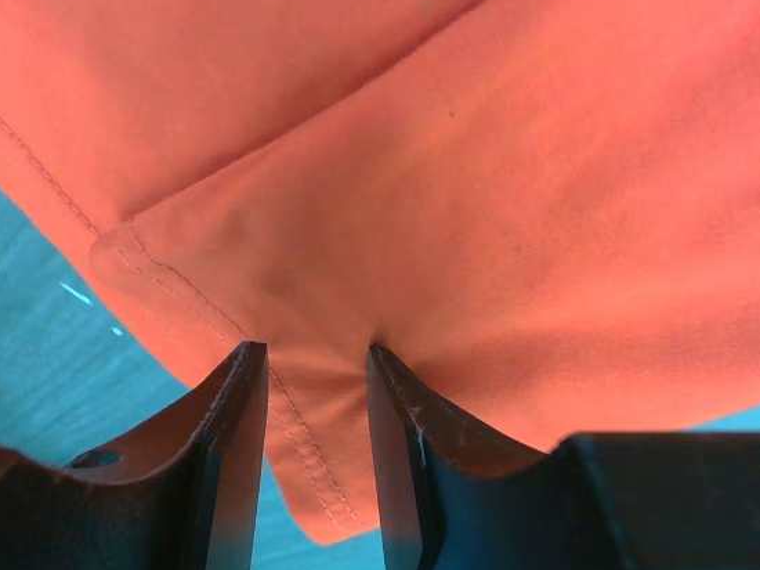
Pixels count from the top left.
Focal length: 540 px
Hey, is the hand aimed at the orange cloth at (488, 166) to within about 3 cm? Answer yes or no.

no

